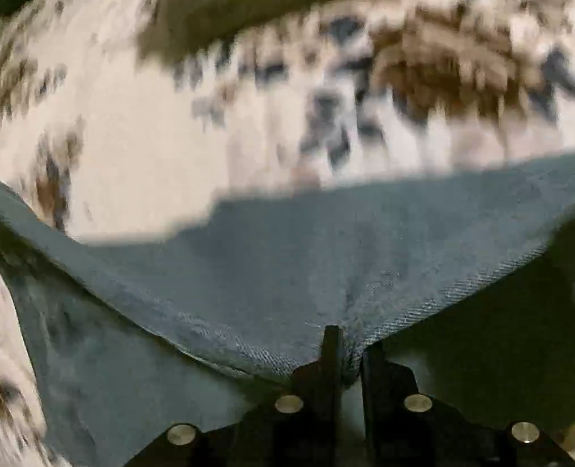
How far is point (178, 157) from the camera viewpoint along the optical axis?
0.31 metres

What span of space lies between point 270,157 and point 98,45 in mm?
332

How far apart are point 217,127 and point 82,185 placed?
182mm

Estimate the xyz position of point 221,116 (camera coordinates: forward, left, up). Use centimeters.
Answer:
(30.1, 6.3, 10.6)

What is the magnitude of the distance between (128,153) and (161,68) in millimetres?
101

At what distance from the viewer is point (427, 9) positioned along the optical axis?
234mm

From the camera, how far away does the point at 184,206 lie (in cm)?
29.9

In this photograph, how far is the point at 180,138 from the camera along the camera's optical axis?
1.040 ft

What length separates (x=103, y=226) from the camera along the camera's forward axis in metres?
0.32

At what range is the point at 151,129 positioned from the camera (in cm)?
33.1

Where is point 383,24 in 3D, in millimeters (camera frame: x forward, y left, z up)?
(248, -74, 179)

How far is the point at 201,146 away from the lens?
30.5 cm

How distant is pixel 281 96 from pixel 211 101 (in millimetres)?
74

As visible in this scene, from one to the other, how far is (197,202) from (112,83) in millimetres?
212

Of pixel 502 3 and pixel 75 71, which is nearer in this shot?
pixel 502 3

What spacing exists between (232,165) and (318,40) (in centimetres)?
13.1

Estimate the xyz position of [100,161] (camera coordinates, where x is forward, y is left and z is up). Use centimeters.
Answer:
(34.5, 21.4, 8.0)

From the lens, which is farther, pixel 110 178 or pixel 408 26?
pixel 110 178

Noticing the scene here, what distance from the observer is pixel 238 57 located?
298 mm

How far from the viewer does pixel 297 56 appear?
0.905 ft

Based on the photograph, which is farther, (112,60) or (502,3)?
(112,60)
